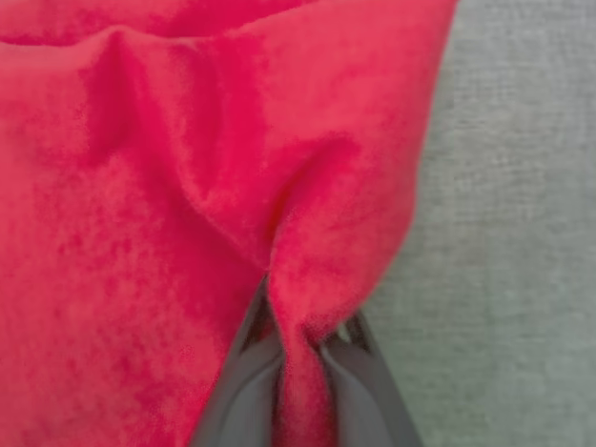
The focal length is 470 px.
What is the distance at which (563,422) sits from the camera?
0.371 ft

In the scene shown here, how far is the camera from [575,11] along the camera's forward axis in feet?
0.44

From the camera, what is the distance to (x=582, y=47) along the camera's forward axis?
13.1 centimetres

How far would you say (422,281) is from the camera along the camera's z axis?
12.2 cm

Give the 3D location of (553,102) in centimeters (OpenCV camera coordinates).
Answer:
(6.9, -3.3, 12.8)

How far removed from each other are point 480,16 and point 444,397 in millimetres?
106

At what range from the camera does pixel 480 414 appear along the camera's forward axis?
0.378 feet

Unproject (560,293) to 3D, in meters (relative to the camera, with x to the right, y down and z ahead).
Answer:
(0.067, 0.018, 0.118)

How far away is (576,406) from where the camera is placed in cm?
11.3

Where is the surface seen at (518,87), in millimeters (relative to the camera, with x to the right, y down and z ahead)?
(60, -37, 130)

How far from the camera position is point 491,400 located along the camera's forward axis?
0.379 ft

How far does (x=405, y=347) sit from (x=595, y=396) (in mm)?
48

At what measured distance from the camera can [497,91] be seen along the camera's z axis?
0.426 ft

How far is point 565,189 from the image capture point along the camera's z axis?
0.12 m

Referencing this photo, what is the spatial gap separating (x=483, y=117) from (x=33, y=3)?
0.426 ft
